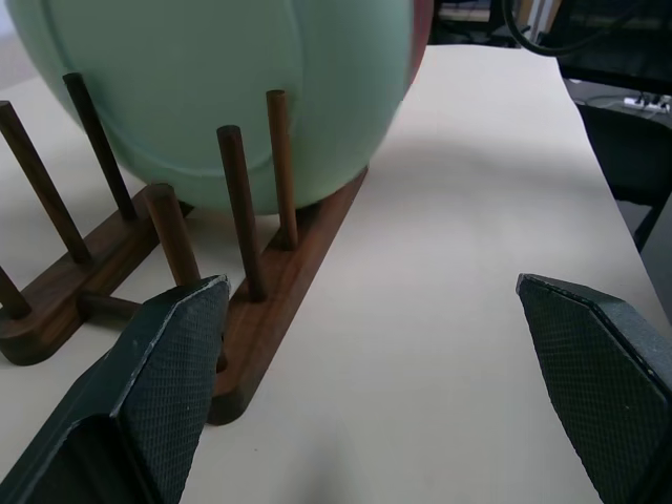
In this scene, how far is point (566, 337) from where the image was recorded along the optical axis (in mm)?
82

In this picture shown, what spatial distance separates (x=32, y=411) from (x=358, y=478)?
0.130 m

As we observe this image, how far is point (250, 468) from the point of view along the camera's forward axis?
0.473 ft

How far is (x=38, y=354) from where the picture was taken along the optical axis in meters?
0.177

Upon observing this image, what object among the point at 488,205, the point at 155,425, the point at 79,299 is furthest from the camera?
the point at 488,205

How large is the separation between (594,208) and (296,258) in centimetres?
20.5

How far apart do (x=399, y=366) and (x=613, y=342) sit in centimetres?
11.5

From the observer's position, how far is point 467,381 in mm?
171

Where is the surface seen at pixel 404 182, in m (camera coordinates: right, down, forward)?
(0.049, -0.051, 0.294)

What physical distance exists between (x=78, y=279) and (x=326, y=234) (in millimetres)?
123

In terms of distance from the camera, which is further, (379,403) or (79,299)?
(79,299)

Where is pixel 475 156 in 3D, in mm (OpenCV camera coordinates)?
(109, -76, 324)

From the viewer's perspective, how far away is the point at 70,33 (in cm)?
17.6

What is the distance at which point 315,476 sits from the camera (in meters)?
0.142

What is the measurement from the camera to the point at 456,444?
150 millimetres

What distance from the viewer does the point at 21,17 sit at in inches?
7.11

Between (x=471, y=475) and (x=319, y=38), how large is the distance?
16.3 centimetres

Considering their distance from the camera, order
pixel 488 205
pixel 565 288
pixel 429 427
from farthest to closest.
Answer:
pixel 488 205, pixel 429 427, pixel 565 288

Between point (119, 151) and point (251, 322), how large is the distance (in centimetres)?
11.9

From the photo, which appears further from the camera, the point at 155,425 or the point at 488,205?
the point at 488,205

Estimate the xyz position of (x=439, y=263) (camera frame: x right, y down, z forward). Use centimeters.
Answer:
(5.7, 0.5, 22.8)

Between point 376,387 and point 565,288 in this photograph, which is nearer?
point 565,288

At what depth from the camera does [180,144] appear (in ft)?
0.641
